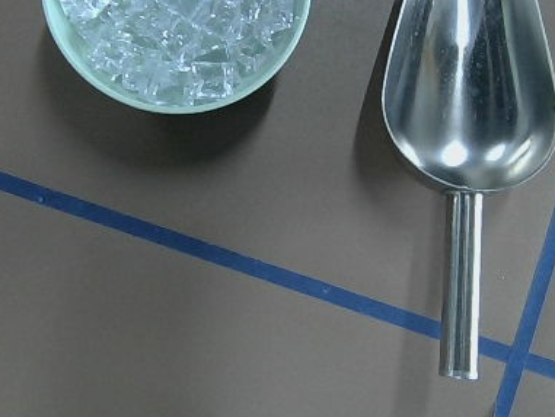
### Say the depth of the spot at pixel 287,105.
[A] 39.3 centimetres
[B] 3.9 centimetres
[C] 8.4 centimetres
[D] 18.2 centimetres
A

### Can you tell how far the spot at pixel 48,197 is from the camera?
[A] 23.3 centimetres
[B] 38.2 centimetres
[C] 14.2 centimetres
B

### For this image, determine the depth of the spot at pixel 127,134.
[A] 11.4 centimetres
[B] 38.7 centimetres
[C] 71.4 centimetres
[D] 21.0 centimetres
B

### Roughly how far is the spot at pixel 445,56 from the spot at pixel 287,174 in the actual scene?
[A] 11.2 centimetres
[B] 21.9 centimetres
A

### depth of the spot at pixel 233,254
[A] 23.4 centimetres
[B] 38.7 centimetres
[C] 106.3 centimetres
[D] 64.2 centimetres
B

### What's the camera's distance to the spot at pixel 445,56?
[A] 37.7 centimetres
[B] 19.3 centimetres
A

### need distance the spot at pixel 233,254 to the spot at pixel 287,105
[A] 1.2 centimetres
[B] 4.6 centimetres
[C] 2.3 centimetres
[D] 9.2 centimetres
D

